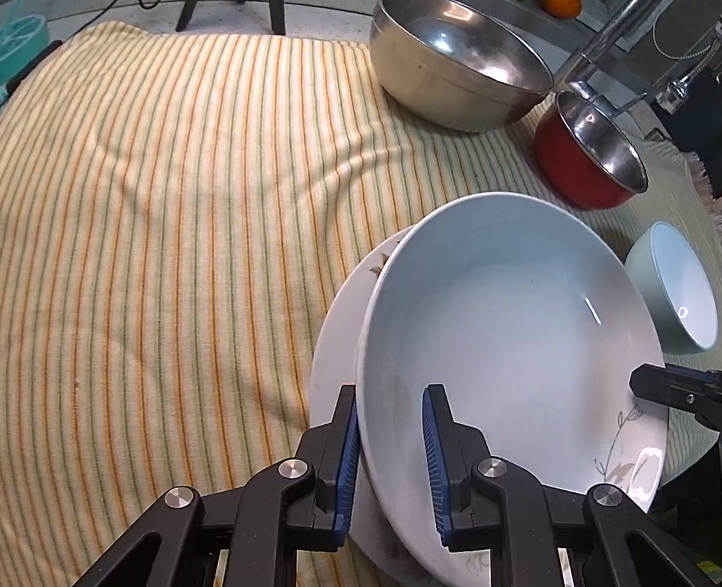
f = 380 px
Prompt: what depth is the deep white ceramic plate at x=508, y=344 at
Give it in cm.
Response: 16.6 cm.

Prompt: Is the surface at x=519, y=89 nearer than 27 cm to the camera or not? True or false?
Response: True.

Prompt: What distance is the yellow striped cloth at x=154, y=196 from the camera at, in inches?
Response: 6.9 in.

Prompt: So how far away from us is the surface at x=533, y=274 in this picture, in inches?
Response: 7.0 in.

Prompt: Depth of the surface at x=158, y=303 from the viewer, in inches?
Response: 6.3 in.

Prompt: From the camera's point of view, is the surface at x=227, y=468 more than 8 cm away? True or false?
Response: True.

